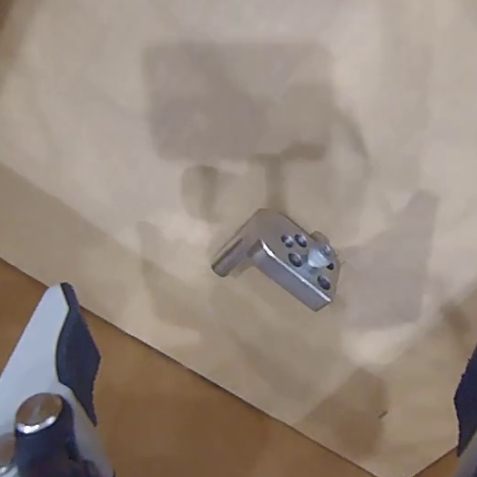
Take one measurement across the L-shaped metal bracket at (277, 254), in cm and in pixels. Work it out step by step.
Real size ≈ 4.5 cm
Opposite edges: (232, 237), (337, 277)
Size in pixels = √((337 − 232)² + (277 − 237)²) = 112 px
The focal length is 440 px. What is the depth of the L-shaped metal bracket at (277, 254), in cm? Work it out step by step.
Depth = focal length × real size / size in pixels = 440 × 4.5 / 112 = 17.7 cm
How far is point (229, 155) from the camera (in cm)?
16.8
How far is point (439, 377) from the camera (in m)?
0.218
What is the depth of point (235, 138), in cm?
16.5
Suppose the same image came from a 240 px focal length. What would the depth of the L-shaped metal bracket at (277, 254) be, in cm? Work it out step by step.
Depth = focal length × real size / size in pixels = 240 × 4.5 / 112 = 9.6 cm
